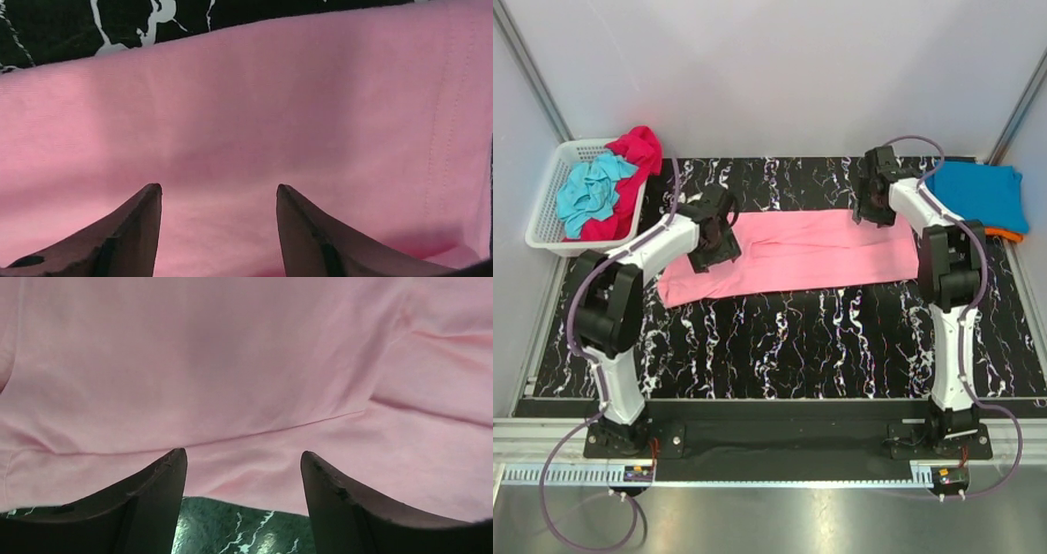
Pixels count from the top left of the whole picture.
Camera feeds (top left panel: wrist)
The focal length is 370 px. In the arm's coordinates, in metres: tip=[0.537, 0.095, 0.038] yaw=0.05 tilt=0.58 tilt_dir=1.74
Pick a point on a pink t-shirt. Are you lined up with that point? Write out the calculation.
Pink t-shirt: pixel (218, 131)
Spot straight below the gripper: (221, 173)
Error right in the image ≈ -0.001 m
Error up in the image ≈ 0.020 m
Image right, in the arm's axes = (cos(yaw), sin(yaw)) = (cos(0.05), sin(0.05)) = (0.999, 0.050)
Image up, in the arm's axes = (-sin(yaw), cos(yaw)) = (-0.050, 0.999)
Move = error right × image right + error up × image up = -0.001 × (0.999, 0.050) + 0.020 × (-0.050, 0.999) = (-0.002, 0.020) m
Goal = tip + move = (0.537, 0.095) + (-0.002, 0.020) = (0.535, 0.115) m
Length of the move = √((-0.002)² + 0.020²) = 0.02010 m
Lined up (within 0.02 m)? 0.02010 ≥ 0.02, so no
